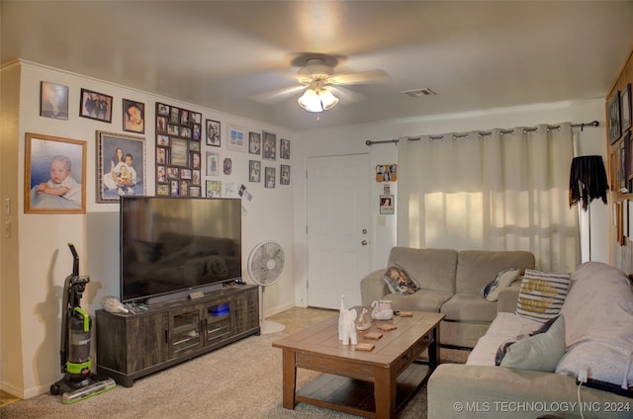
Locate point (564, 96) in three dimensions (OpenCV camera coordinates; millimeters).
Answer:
(2303, -1053, 4051)

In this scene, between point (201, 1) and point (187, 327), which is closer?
point (201, 1)

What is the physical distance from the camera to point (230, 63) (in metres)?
3.04

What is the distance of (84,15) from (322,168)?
3657 millimetres

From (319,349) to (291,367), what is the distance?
0.81 ft

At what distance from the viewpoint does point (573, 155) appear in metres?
4.20

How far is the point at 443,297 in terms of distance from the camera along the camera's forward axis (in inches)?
161

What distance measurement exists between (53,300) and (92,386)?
68cm

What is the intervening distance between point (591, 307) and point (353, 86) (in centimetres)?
232

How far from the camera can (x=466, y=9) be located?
223 cm

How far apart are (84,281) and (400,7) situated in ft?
8.78

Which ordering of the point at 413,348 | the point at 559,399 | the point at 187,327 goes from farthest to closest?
1. the point at 187,327
2. the point at 413,348
3. the point at 559,399

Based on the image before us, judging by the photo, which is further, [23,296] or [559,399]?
[23,296]

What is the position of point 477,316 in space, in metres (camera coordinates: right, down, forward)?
(1.40, 0.93, 3.79)

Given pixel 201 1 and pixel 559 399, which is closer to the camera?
pixel 559 399

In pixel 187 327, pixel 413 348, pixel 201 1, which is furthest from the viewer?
pixel 187 327

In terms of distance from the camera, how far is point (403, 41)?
2631mm

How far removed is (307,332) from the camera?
297cm

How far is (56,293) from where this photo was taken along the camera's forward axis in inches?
125

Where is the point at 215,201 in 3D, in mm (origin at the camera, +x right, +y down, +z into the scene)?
(-942, -78, 4051)

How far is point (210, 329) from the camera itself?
12.6 feet

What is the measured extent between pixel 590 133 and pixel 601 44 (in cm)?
169

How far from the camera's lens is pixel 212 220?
4008 mm
